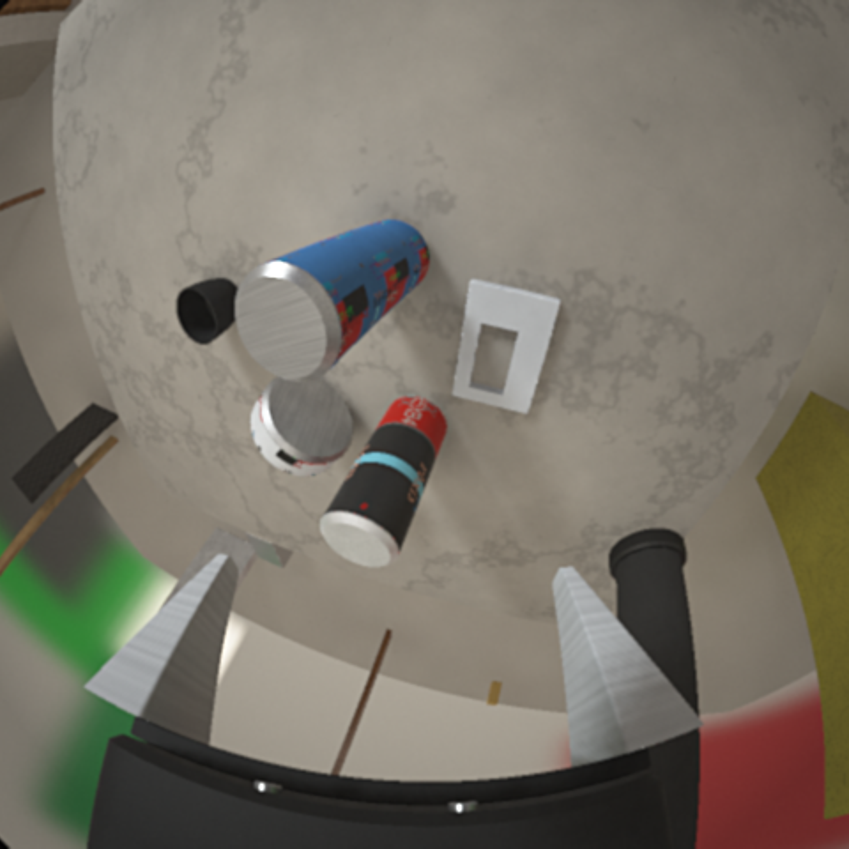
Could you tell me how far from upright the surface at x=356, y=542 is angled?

90°

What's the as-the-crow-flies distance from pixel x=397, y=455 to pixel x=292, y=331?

12.8 centimeters

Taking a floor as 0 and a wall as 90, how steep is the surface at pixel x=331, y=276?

90°

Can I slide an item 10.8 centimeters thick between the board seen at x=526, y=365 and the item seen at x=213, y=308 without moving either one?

yes

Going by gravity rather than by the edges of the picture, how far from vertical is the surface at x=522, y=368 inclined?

89°

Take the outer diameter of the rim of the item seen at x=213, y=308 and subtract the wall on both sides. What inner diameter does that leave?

5.1 centimeters

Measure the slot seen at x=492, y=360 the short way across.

2.6 centimeters

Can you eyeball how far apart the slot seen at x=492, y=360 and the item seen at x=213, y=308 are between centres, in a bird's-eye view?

24.5 centimeters

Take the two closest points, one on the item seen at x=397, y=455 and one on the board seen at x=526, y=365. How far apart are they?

1.9 centimeters

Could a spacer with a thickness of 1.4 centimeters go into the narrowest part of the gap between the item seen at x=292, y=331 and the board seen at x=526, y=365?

yes

